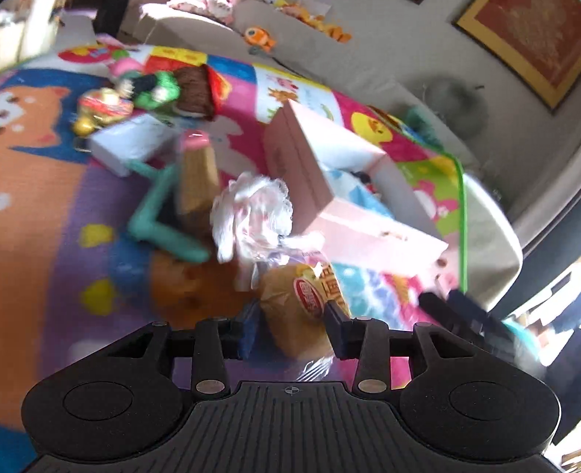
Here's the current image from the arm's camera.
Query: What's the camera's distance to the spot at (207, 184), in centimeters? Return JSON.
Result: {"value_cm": 17.3}
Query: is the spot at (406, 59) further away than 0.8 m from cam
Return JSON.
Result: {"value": true}
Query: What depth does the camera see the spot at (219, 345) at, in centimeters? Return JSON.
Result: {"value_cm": 8.0}
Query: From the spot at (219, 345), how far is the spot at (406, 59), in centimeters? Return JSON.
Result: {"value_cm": 149.2}
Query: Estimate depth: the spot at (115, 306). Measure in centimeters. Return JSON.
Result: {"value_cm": 12.5}
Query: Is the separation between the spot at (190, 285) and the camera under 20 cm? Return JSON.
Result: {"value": true}
